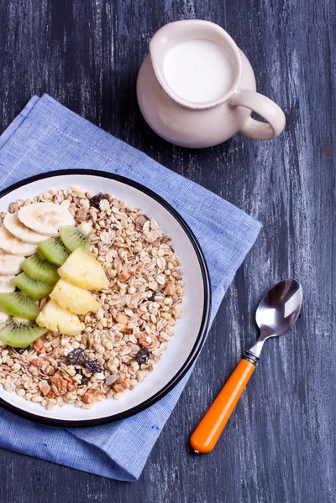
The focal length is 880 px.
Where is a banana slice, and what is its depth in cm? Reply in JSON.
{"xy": [45, 217], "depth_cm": 71.0}
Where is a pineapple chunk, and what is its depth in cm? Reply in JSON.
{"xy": [84, 272], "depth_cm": 68.9}
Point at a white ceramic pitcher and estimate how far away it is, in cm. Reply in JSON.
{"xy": [202, 113], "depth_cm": 68.5}
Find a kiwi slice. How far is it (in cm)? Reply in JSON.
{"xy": [32, 286], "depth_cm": 69.7}
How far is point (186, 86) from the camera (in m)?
0.689
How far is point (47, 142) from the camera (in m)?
0.750
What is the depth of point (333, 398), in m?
0.748
